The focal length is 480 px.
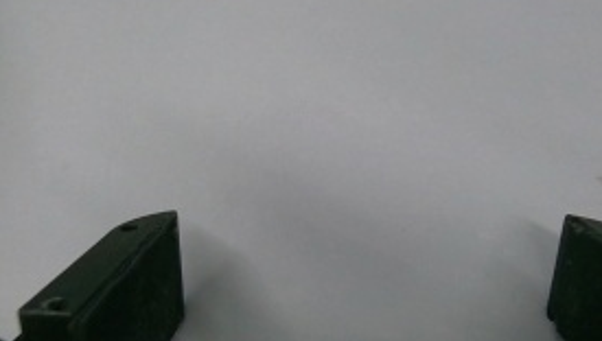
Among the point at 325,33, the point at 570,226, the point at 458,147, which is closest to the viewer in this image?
the point at 570,226

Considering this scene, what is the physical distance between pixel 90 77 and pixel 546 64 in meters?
0.132

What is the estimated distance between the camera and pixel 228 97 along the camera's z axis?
13.5 cm

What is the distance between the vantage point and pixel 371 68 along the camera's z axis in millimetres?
139

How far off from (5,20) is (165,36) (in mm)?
53

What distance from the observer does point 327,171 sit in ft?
0.394

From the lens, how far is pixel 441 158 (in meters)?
0.121

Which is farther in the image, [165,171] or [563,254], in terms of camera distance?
[165,171]

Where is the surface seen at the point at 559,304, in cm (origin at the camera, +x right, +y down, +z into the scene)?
(5.2, 2.7, 9.3)

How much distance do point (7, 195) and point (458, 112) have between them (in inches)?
4.61

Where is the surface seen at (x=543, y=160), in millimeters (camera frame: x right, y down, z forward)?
(62, -2, 119)

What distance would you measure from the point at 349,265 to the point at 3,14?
0.137m

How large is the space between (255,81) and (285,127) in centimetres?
1.9

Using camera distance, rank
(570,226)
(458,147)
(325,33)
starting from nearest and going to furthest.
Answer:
(570,226)
(458,147)
(325,33)

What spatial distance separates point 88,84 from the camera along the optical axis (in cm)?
14.0

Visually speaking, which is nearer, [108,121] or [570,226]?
[570,226]

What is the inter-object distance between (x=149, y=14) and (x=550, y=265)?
135 mm

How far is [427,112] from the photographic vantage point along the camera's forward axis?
0.129 metres

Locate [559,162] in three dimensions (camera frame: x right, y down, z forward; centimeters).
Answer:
(6.6, -0.2, 11.9)

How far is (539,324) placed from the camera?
9.8 centimetres

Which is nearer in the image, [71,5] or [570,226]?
[570,226]

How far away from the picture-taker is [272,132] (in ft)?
0.419

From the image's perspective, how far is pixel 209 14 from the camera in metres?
0.154
